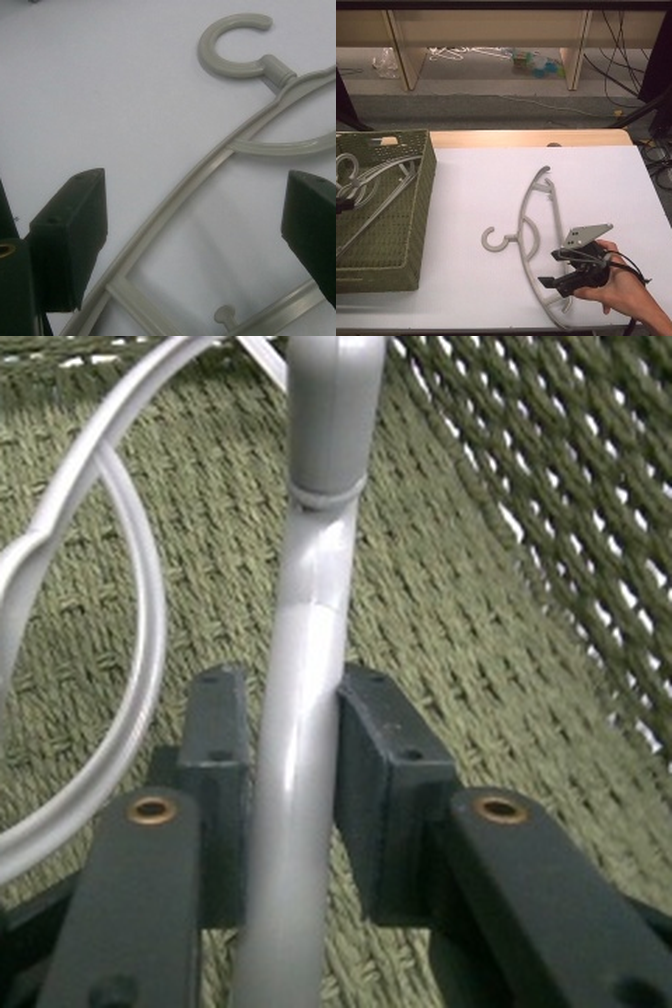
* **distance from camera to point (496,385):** 24.7cm
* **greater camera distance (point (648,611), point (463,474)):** point (463,474)
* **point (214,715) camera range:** 8.8cm
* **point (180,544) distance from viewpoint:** 22.0cm
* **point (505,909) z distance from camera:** 6.0cm
